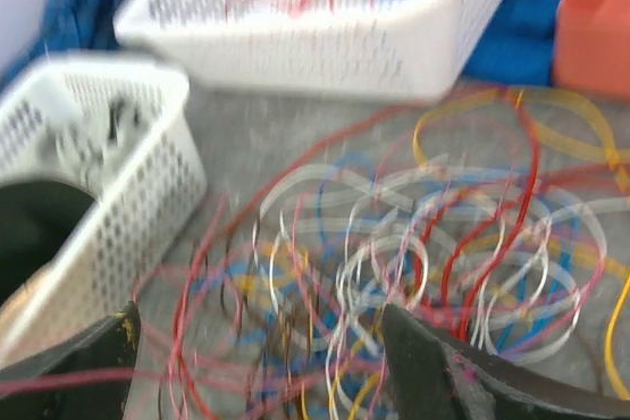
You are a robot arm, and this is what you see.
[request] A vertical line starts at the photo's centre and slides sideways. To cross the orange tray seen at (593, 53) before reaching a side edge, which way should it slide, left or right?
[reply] Right
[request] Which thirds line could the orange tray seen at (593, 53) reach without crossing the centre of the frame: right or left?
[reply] Right
